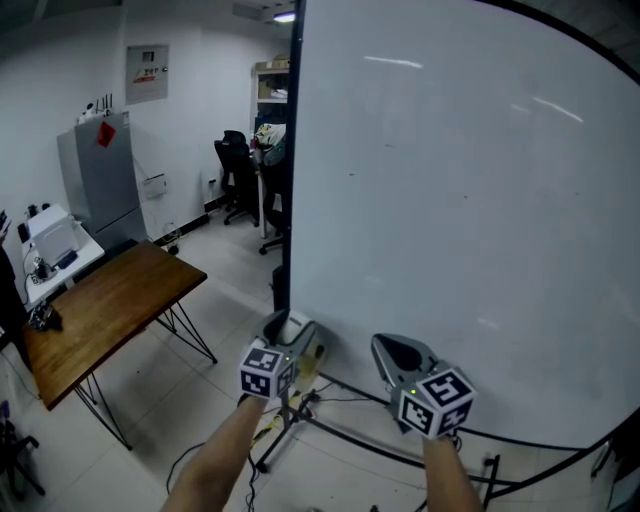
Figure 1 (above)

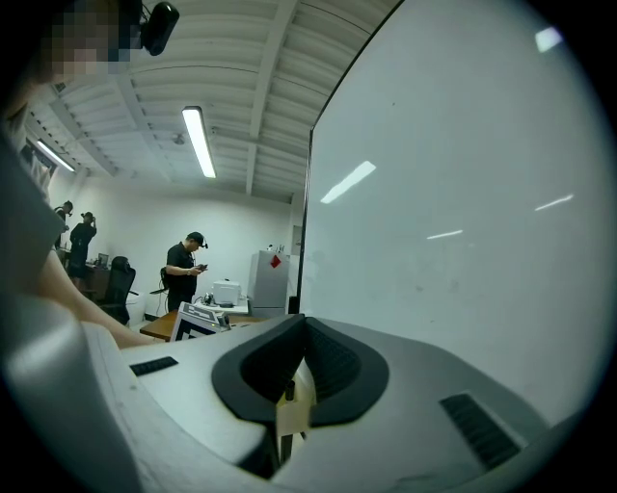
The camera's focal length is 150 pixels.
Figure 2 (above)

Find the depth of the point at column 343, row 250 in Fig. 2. 0.6 feet.
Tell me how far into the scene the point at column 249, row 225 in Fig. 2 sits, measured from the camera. 8.2 feet.
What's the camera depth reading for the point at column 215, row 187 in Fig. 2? 7.7 feet.
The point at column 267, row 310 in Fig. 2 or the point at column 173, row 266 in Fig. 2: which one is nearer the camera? The point at column 173, row 266 in Fig. 2.
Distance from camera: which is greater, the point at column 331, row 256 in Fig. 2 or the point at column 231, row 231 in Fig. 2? The point at column 231, row 231 in Fig. 2.
